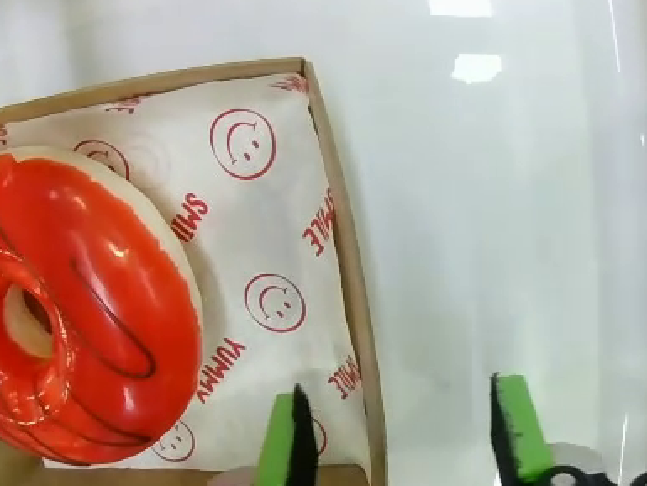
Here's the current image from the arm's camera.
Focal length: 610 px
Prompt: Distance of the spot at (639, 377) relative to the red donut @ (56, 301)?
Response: 15.2 centimetres

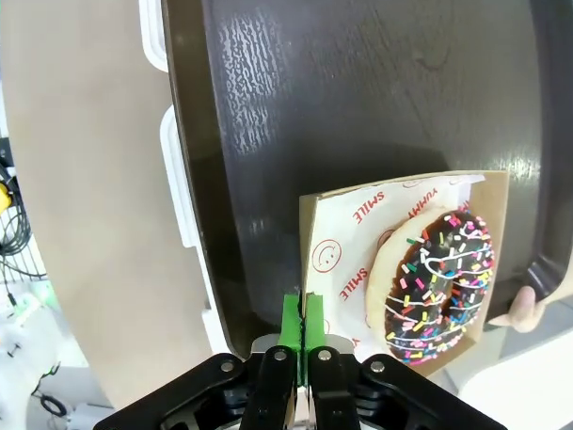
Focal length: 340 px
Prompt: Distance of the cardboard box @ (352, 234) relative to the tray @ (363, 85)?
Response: 10.1 centimetres

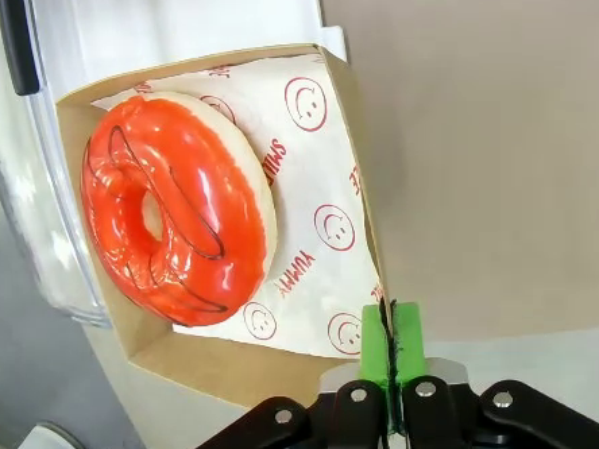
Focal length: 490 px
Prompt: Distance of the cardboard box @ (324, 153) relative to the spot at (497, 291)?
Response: 33.9 centimetres

